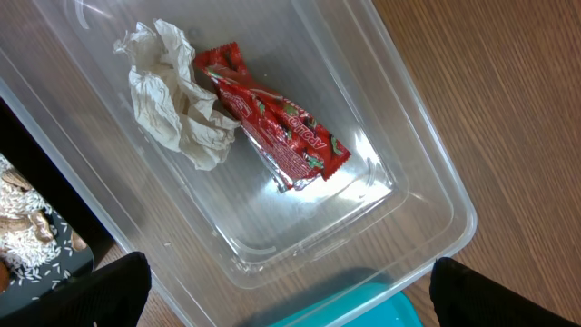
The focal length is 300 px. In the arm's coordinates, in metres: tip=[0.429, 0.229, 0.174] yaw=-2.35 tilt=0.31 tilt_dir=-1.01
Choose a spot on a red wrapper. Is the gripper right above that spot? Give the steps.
Red wrapper: pixel (303, 153)
Going straight down, the gripper lands at: (277, 176)
Error right in the image ≈ 0.019 m
Error up in the image ≈ 0.021 m
Image right, in the arm's axes = (cos(yaw), sin(yaw)) = (cos(-2.35), sin(-2.35)) = (-0.703, -0.711)
Image up, in the arm's axes = (-sin(yaw), cos(yaw)) = (0.711, -0.703)
Move = error right × image right + error up × image up = 0.019 × (-0.703, -0.711) + 0.021 × (0.711, -0.703) = (0.002, -0.028) m
Goal = tip + move = (0.429, 0.229) + (0.002, -0.028) = (0.431, 0.201) m
Distance to move = √(0.002² + (-0.028)²) = 0.028 m
Lined up (within 0.02 m)? 0.028 ≥ 0.02, so no
